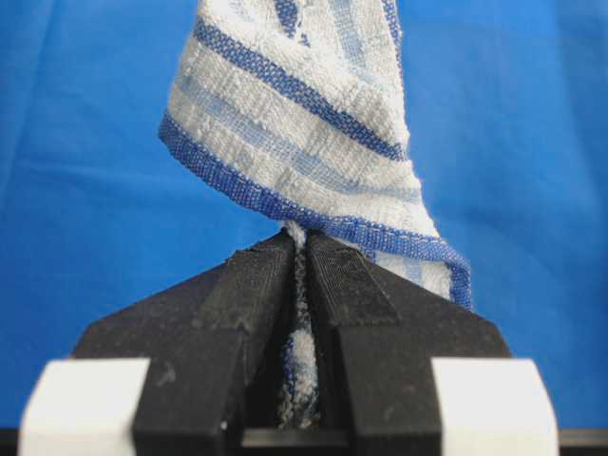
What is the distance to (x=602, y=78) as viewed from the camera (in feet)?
1.816

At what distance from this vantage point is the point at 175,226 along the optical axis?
45.2 centimetres

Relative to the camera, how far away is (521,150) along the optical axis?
1.711 ft

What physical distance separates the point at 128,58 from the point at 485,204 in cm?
31.7

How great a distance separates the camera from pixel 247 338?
9.2cm

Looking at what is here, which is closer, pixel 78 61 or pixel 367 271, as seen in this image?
pixel 367 271

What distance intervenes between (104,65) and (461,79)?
306 mm

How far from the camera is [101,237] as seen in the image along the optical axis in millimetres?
443

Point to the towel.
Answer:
(295,123)

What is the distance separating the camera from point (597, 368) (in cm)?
45.6

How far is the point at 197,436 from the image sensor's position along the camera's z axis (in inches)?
2.87

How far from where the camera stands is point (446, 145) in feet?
1.677

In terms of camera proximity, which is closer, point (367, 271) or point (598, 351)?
point (367, 271)

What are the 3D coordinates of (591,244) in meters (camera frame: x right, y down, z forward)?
(0.246, 0.017, 0.497)

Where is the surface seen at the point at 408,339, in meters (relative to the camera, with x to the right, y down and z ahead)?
(0.017, 0.017, 0.090)

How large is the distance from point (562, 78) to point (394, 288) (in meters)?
0.515

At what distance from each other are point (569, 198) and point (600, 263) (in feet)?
0.198
